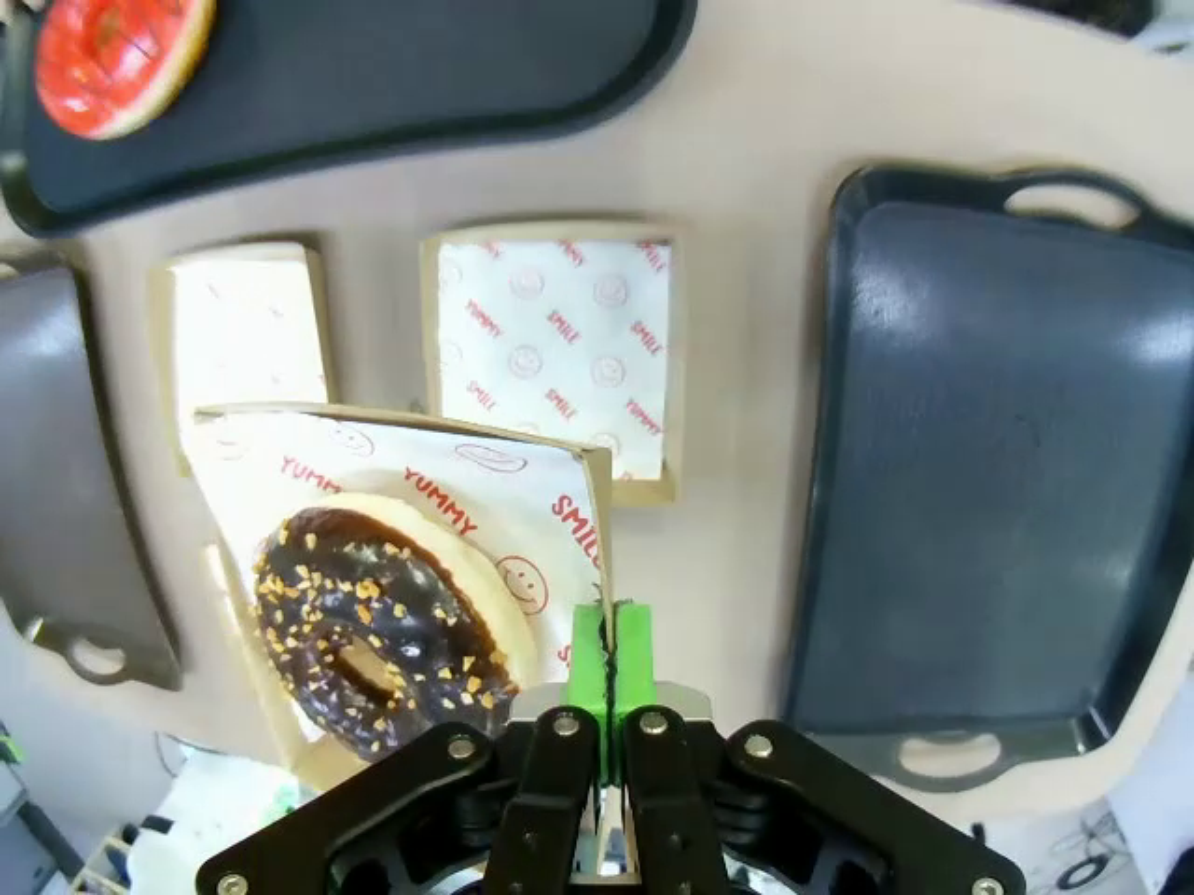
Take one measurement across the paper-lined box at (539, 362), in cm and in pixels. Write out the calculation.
Physical size: about 14.2 cm
Endpoints: (428, 362), (681, 362)
Size in pixels = 681 - 428 = 253 px
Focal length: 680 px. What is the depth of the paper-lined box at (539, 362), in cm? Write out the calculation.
Distance = focal length * physical size / size in pixels = 680 * 14.2 / 253 = 38.2 cm
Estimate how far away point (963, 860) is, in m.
0.066
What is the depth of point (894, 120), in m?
0.291
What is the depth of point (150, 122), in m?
0.333
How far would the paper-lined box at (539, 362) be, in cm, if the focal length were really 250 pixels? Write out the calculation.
Distance = focal length * physical size / size in pixels = 250 * 14.2 / 253 = 14.0 cm
